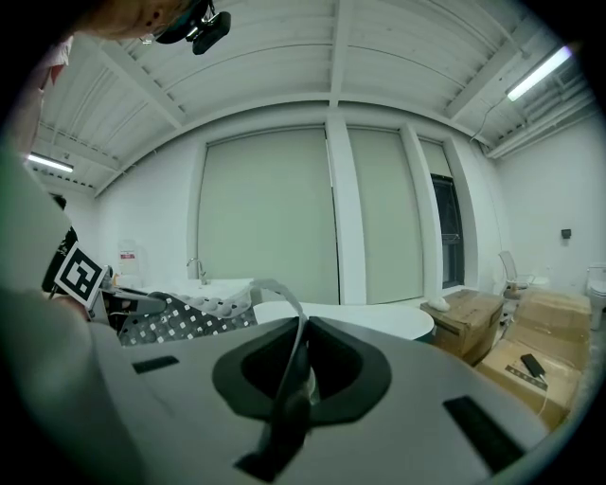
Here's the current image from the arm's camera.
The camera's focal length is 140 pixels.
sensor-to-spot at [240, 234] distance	141 cm
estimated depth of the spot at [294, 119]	135 cm
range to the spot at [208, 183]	145 cm
